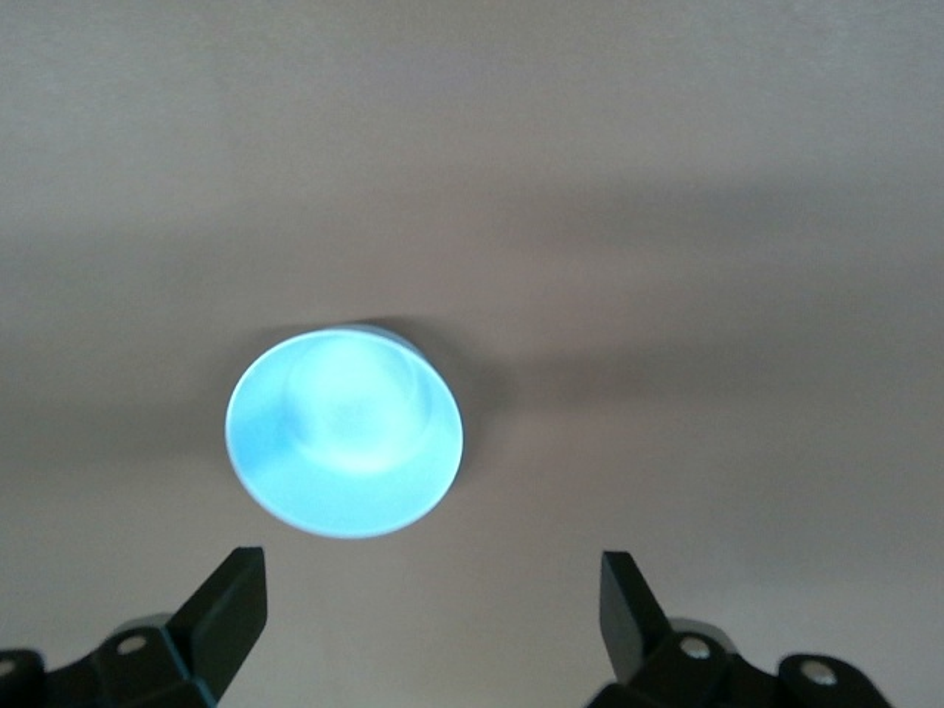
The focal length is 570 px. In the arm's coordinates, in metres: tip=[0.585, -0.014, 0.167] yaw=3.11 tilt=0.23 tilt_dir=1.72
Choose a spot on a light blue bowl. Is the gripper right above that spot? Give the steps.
Light blue bowl: pixel (345, 424)
Spot straight below the gripper: (439, 380)
Error right in the image: about -0.057 m
Error up in the image: about -0.038 m
Image right, in the arm's axes = (cos(yaw), sin(yaw)) = (cos(3.11), sin(3.11)) = (-1.000, 0.032)
Image up, in the arm's axes = (-sin(yaw), cos(yaw)) = (-0.032, -1.000)
Move = error right * image right + error up * image up = -0.057 * (-1.000, 0.032) + (-0.038) * (-0.032, -1.000) = (0.058, 0.036) m
New position = tip + move = (0.585, -0.014) + (0.058, 0.036) = (0.643, 0.022) m
Distance to move = sqrt(0.058^2 + 0.036^2) = 0.068 m
Lined up (within 0.02 m)? 0.068 >= 0.02, so no
